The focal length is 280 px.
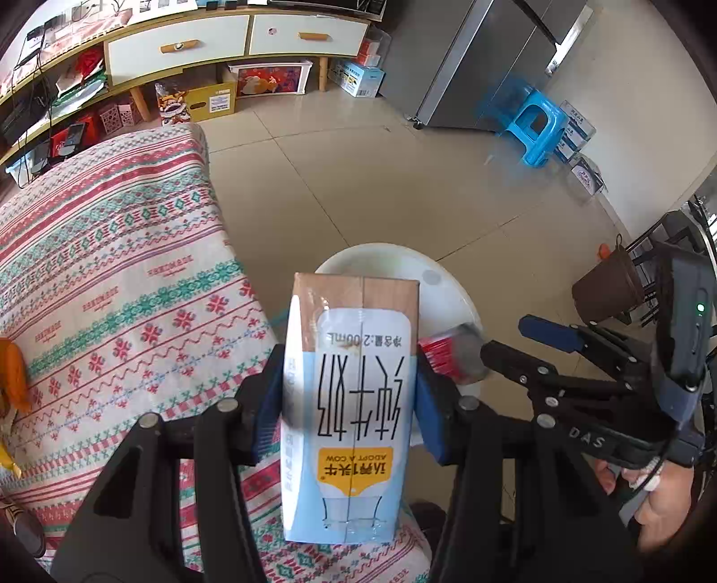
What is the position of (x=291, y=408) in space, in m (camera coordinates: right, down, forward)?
(-0.020, 0.046, 0.092)

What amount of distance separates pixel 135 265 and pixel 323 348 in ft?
0.61

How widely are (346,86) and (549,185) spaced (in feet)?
4.46

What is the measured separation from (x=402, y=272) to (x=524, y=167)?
5.237 feet

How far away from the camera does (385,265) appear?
289 mm

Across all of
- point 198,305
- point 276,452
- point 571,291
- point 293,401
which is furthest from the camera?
point 571,291

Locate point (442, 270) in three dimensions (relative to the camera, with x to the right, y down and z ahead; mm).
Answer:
(101, -13, 281)

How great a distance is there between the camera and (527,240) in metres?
0.92

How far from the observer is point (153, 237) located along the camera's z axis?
19.5 cm

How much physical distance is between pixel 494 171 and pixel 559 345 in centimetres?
123.0

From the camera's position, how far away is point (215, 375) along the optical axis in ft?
0.54

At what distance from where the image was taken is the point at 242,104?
2.763ft

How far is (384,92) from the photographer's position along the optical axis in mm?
1092

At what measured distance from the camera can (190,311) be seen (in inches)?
7.09

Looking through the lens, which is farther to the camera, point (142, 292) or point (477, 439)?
point (142, 292)

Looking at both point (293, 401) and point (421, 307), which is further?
point (421, 307)

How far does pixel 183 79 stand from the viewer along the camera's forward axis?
0.66 metres
